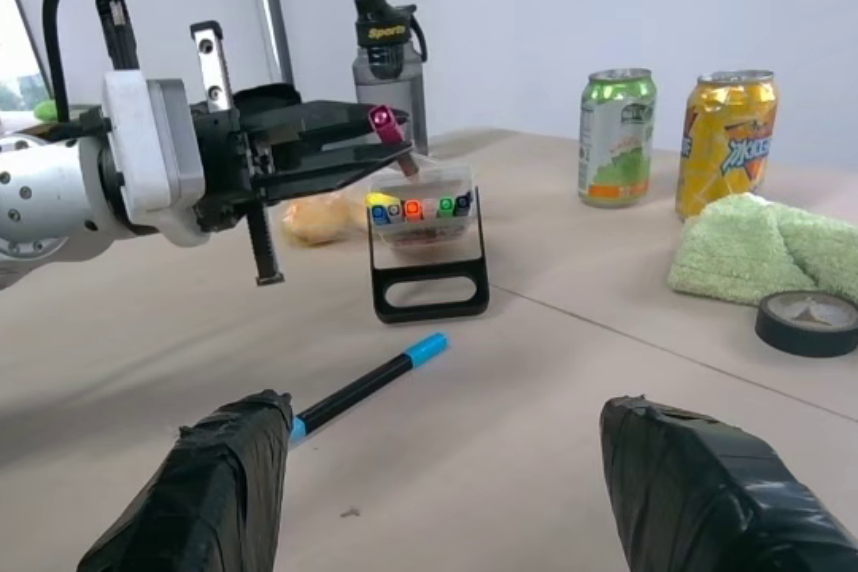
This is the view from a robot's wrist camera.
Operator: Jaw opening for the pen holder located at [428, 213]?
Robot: About 7.6 centimeters
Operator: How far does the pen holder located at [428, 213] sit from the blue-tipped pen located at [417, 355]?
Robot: About 9.7 centimeters
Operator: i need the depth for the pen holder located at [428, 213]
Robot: About 40.1 centimeters
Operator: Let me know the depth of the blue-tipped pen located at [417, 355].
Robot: About 36.6 centimeters
